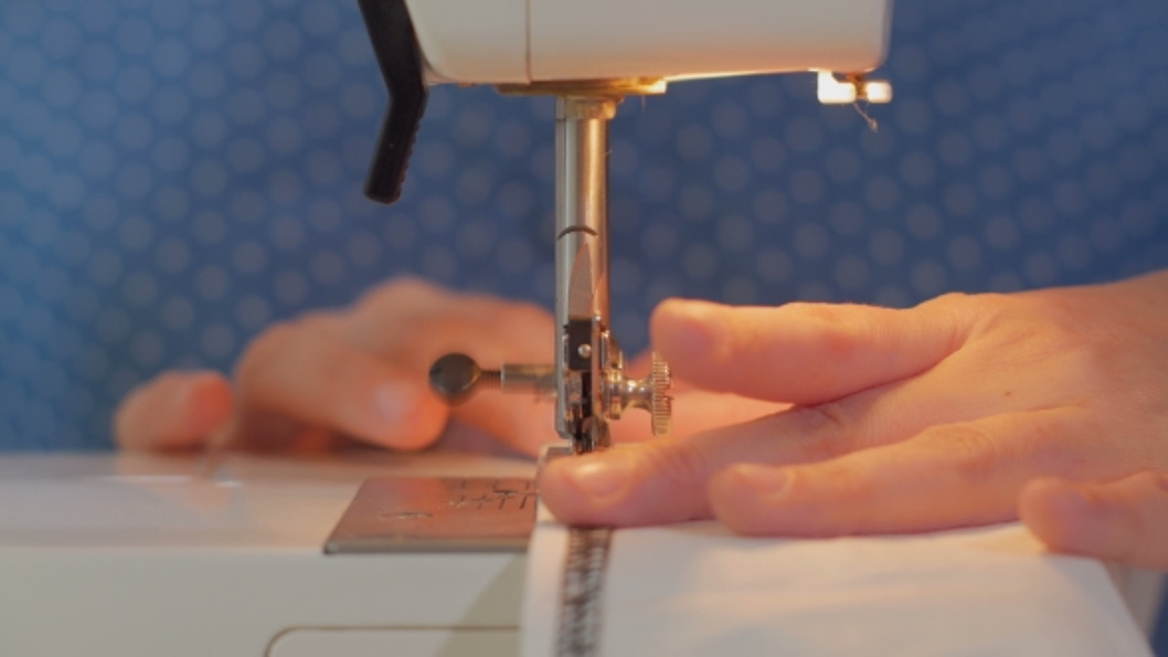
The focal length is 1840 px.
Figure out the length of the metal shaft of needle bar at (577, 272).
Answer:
about 6.4 centimeters
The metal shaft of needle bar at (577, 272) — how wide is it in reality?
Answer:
about 0.9 centimeters
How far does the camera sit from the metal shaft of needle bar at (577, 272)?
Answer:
about 33.6 centimeters
